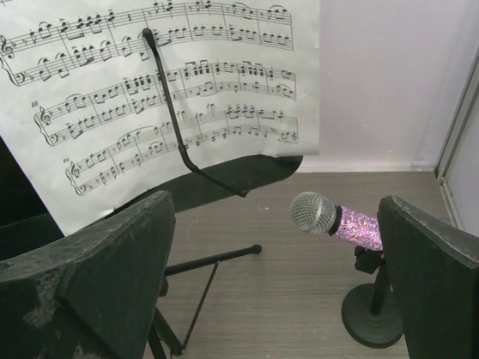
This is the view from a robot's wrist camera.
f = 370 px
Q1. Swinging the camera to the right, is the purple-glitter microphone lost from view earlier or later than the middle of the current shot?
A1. later

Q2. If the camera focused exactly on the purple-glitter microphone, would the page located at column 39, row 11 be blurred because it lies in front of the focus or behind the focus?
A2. in front of the focus

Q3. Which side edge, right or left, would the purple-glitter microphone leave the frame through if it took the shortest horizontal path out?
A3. right

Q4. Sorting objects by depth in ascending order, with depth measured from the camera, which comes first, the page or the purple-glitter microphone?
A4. the page

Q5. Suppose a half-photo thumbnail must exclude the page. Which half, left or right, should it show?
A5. right

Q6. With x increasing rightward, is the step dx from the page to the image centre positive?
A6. yes

